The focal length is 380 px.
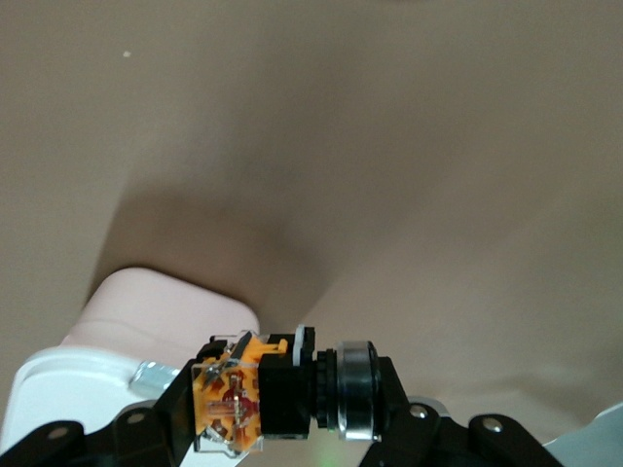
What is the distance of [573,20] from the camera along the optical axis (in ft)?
0.950

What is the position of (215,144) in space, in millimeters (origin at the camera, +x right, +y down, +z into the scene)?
(-91, -84, 348)

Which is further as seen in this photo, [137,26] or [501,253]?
[501,253]

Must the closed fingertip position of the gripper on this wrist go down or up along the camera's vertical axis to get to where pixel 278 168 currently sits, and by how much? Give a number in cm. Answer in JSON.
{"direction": "up", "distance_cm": 12.4}

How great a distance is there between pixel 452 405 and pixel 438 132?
1.698 feet

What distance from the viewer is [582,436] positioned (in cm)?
74.0

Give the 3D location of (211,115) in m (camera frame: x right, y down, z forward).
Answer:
(-0.090, -0.106, 0.331)

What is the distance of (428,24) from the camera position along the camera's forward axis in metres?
0.290

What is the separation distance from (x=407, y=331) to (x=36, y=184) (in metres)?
0.472

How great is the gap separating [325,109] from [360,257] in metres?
0.179

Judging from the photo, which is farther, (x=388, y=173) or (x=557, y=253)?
(x=557, y=253)

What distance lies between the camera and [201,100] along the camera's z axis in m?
0.323

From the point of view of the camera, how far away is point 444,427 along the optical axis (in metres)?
0.110

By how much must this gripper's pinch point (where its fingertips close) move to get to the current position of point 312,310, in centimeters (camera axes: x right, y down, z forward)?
(1.0, 3.9, 33.0)

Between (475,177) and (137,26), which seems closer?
(137,26)

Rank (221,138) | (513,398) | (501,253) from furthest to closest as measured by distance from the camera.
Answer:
1. (513,398)
2. (501,253)
3. (221,138)

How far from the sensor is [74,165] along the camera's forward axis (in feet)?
1.177

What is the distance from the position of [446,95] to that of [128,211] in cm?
33.1

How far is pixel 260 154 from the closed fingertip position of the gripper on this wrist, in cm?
23.8

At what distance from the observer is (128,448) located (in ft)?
0.310

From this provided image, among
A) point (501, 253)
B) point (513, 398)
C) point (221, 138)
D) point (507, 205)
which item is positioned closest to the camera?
point (221, 138)

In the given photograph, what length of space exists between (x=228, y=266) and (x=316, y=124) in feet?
0.657

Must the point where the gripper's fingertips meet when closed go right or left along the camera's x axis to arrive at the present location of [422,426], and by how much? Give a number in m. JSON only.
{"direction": "right", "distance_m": 0.041}

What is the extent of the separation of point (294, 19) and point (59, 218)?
1.030ft

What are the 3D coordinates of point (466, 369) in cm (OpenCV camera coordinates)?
(24.0, 21.0, 58.7)

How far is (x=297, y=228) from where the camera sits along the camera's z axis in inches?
16.13

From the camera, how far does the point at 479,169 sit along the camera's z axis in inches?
14.51
